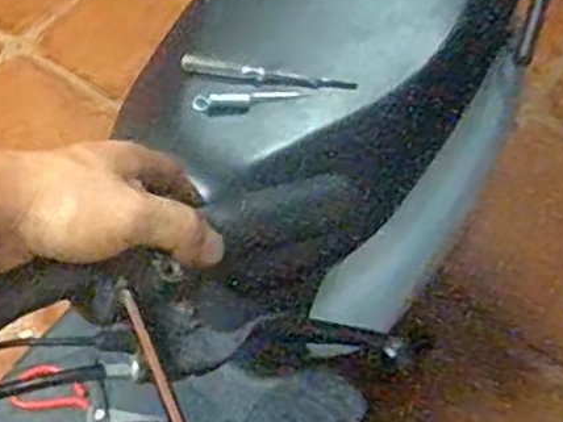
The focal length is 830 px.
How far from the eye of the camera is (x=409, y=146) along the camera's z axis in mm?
820

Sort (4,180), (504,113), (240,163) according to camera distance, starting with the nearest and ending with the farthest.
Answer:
(4,180) → (240,163) → (504,113)

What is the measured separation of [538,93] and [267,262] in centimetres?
108.9

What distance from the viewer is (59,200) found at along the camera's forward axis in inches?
13.81

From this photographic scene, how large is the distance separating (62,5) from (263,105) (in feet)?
3.876

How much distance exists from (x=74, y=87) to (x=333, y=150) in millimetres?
923

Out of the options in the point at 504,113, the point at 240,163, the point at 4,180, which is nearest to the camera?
the point at 4,180

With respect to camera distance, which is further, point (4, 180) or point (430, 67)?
point (430, 67)

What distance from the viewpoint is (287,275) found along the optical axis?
80.4cm

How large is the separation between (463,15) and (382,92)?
12.0 centimetres

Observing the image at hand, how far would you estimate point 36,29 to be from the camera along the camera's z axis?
5.770 feet

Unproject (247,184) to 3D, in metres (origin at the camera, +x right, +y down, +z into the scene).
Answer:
(-0.032, -0.025, 0.771)

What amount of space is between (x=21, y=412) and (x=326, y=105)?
0.511m

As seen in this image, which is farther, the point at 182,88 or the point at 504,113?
the point at 504,113

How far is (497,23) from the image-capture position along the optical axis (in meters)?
0.876

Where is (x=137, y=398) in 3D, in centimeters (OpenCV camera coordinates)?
(-16.6, 21.6, 95.6)

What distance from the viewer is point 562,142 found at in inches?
65.15

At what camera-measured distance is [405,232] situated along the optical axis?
2.919 feet

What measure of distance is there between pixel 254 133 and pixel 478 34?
255 mm

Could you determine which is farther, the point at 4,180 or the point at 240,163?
the point at 240,163

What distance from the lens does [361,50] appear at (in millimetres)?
820

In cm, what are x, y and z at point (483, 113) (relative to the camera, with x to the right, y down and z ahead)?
(20.7, -10.3, 90.3)

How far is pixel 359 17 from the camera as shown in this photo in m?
0.836
